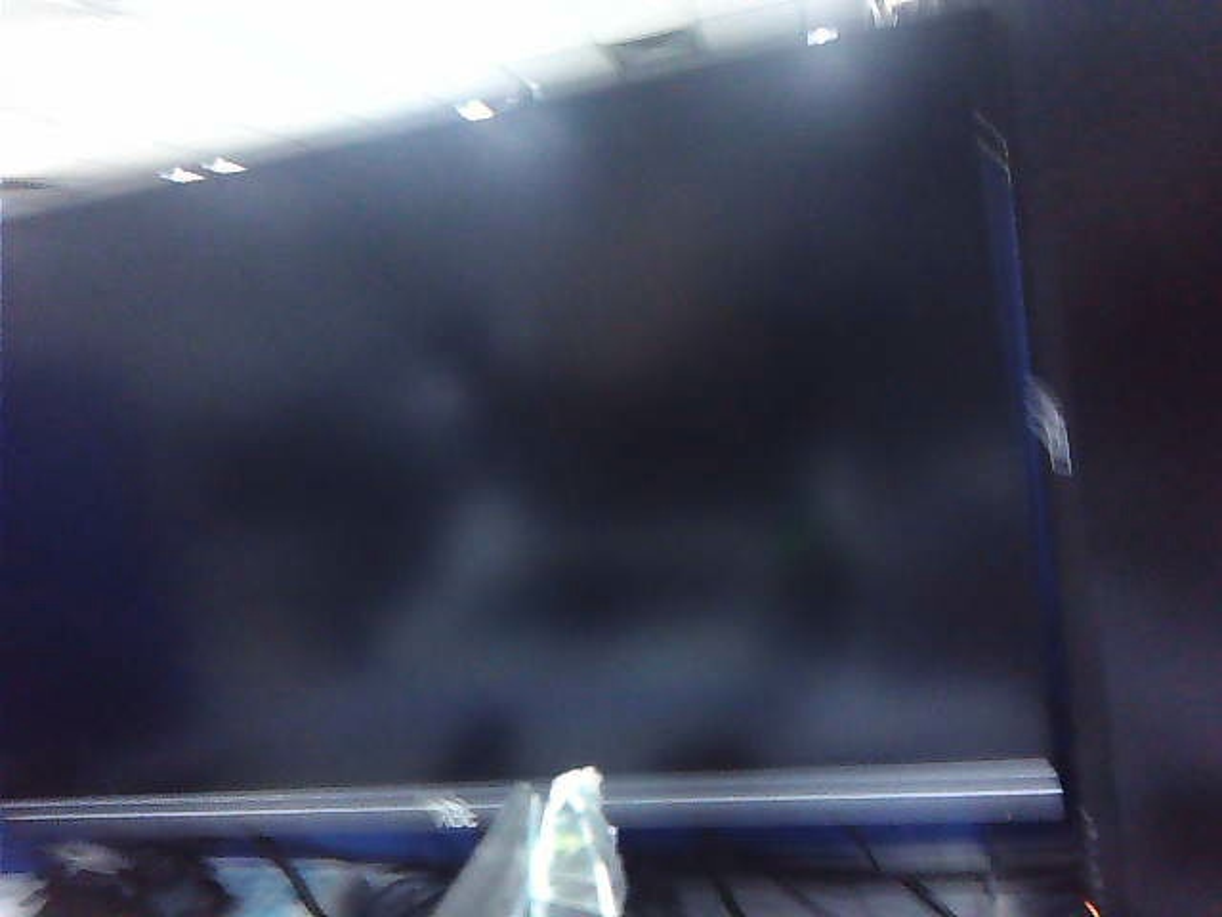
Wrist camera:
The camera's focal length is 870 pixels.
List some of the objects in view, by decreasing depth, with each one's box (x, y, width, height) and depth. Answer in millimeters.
- black cable: [254, 837, 74, 80]; 650 mm
- large black monitor: [0, 27, 1052, 773]; 416 mm
- clear plastic object: [1025, 376, 48, 102]; 385 mm

